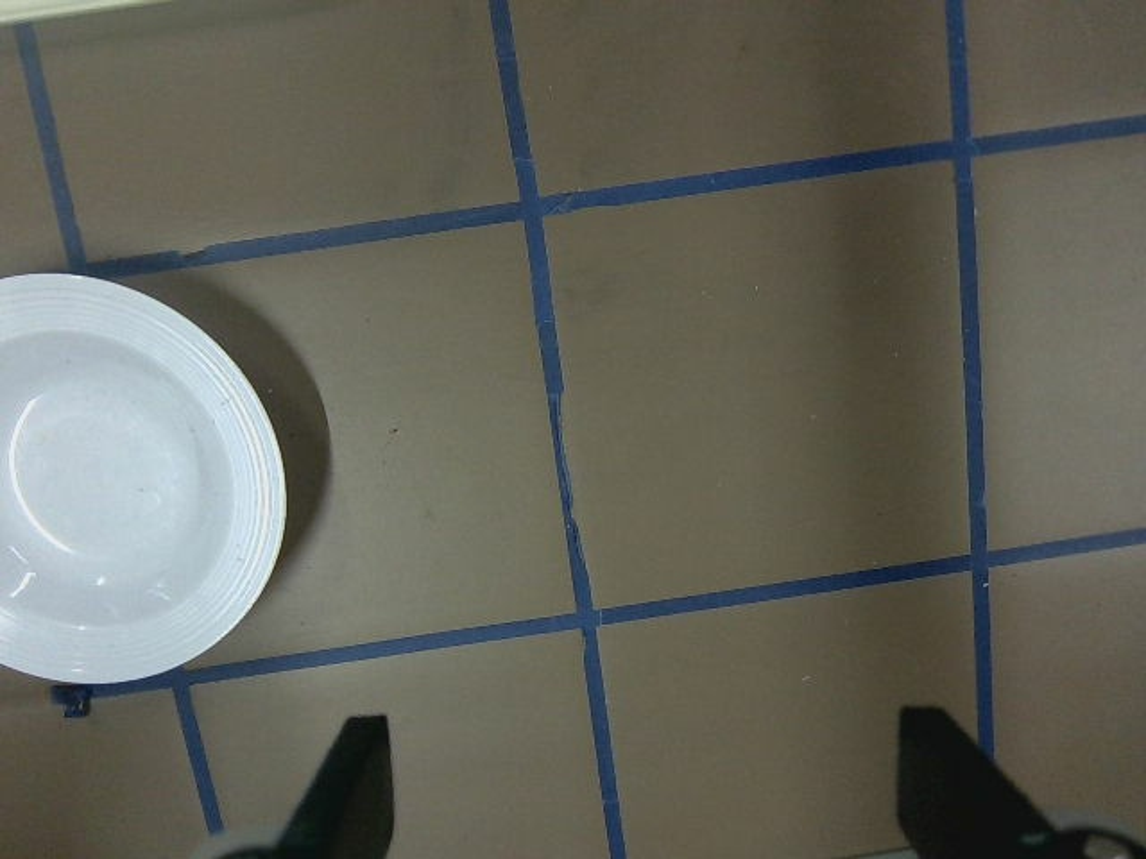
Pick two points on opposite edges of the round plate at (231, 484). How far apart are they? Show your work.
Real size ≈ 21.1 cm
Edges: (143, 294), (143, 677)
Size in the image = 677 - 294 = 383 px
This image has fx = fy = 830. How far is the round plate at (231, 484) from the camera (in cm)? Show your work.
Depth = focal length × real size / size in the image = 830 × 21.1 / 383 = 45.7 cm
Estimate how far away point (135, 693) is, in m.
0.49
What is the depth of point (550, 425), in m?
0.47
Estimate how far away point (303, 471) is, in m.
0.47
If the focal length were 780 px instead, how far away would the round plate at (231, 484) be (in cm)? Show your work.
Depth = focal length × real size / size in the image = 780 × 21.1 / 383 = 43.0 cm
